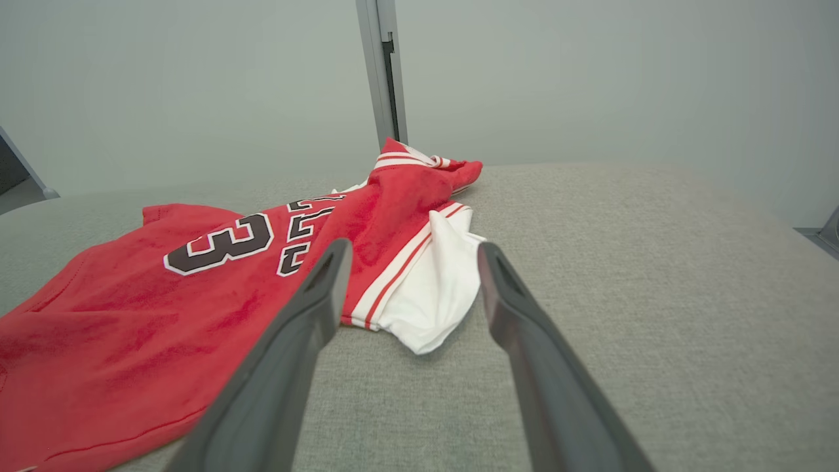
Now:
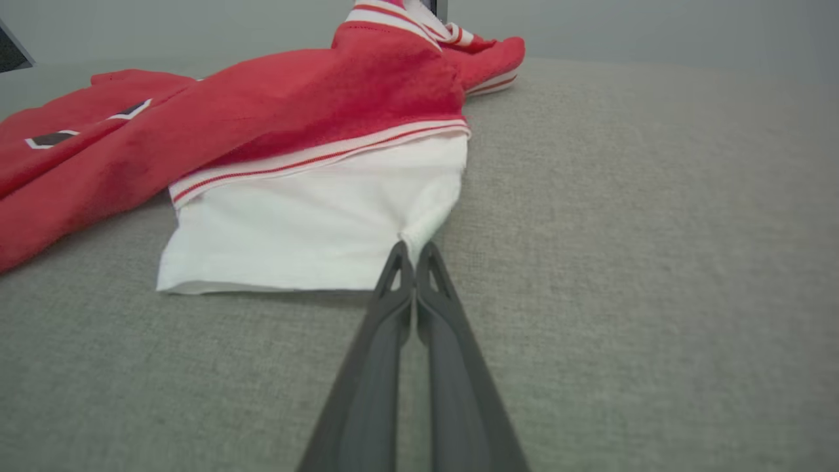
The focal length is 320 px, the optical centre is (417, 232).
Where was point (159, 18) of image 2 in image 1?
[171, 150]
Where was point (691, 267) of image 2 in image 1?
[563, 302]
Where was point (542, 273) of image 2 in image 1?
[471, 316]
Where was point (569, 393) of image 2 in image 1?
[487, 384]
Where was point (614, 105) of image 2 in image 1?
[521, 200]
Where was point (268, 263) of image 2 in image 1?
hidden
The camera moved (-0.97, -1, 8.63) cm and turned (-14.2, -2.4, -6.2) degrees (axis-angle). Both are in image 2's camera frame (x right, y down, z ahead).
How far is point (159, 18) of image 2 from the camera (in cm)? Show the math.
In image 1: (171, 150)
Lens distortion: too large to triangulate
Estimated depth: about 59.8 cm
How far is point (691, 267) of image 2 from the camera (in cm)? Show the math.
In image 1: (563, 302)
Lens distortion: small
Without the rotation = (563, 302) rotated by (14.2, 2.4, 6.2) degrees = (571, 238)
Shift in x = 571 - 691 = -120 px
Pixels from centre = 571 - 417 = 154 px
Depth = (focal length * move right - pixels from centre * move ahead) / shift = (320 * (-0.97) - 154 * 8.63) / (-120) = (-310.4 - 1329.02) / (-120) = -1639.42 / (-120) = 13.7 cm
